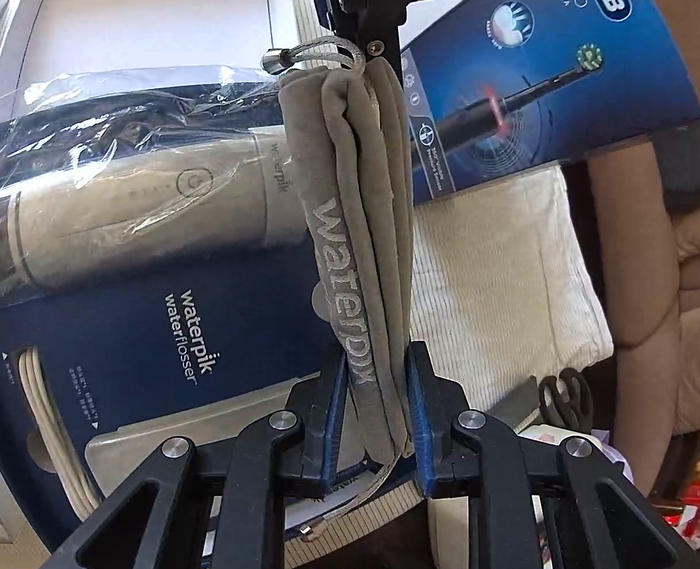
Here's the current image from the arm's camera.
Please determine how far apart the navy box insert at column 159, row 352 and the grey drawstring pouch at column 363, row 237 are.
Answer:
10.3 centimetres
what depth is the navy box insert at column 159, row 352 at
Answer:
13.2 centimetres
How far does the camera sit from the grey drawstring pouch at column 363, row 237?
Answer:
8.7 centimetres
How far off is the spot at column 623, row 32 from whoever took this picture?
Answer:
9.6 centimetres
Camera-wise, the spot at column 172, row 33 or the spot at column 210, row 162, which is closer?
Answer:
the spot at column 210, row 162
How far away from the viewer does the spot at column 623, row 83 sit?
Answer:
10.9 centimetres
